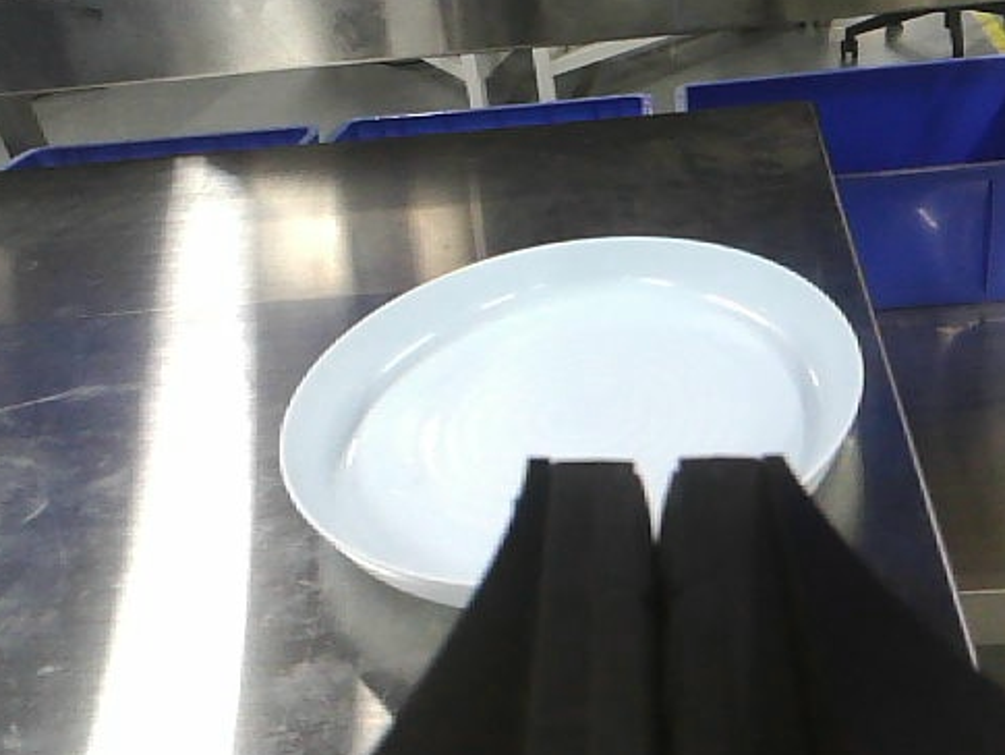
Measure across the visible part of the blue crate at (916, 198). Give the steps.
Real size ≈ 27.1 cm
Edge pixels: (906, 66), (925, 303)
Apparent size = √((925 - 906)² + (303 - 66)²) = 238 px
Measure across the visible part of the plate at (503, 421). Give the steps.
Real size ≈ 18.2 cm
Edge pixels: (291, 494), (836, 309)
Apparent size = √((836 - 291)² + (494 - 309)²) = 576 px
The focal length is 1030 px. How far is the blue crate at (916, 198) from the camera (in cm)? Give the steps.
Depth = focal length × real size / apparent size = 1030 × 27.1 / 238 = 117.3 cm
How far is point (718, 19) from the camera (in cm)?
56.1
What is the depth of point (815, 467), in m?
0.289
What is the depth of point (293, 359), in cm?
40.1
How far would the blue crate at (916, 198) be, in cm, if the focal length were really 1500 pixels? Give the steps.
Depth = focal length × real size / apparent size = 1500 × 27.1 / 238 = 170.8 cm
